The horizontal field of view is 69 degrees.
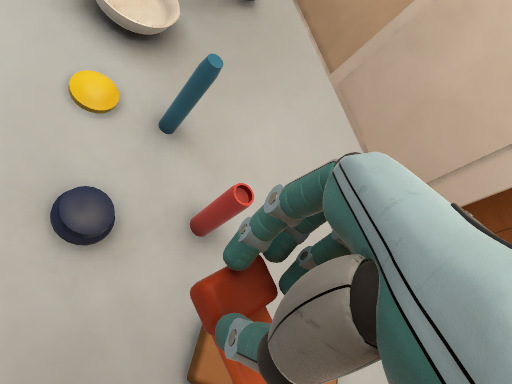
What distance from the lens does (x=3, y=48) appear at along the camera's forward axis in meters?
0.350

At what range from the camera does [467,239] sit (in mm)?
85

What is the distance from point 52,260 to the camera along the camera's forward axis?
302mm

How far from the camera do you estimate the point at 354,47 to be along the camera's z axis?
192.4 centimetres

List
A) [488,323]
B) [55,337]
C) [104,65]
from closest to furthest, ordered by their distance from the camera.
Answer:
[488,323], [55,337], [104,65]

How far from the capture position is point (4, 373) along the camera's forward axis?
0.258 metres

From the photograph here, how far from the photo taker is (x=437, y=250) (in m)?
0.082

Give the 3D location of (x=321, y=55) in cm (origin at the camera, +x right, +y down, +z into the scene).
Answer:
(36.4, -75.9, 208.1)

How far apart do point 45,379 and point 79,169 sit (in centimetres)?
17.3

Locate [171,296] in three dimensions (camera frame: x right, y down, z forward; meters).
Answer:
(-0.078, 0.097, 0.346)

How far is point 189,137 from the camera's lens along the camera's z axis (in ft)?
1.421

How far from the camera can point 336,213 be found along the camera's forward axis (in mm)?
122

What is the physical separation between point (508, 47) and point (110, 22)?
141.0 centimetres

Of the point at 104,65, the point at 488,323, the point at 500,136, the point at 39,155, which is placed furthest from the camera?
the point at 500,136

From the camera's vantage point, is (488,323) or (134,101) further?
(134,101)

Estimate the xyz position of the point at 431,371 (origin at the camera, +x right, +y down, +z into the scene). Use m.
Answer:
(0.032, 0.033, 0.069)

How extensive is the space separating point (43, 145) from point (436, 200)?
0.336 meters

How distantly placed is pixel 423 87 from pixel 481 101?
0.767 feet

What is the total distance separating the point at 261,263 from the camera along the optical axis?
21.6cm

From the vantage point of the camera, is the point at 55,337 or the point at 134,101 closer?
the point at 55,337

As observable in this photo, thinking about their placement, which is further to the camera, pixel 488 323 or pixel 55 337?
pixel 55 337

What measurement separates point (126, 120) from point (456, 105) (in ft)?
4.718

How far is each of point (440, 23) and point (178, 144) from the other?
1.463 meters
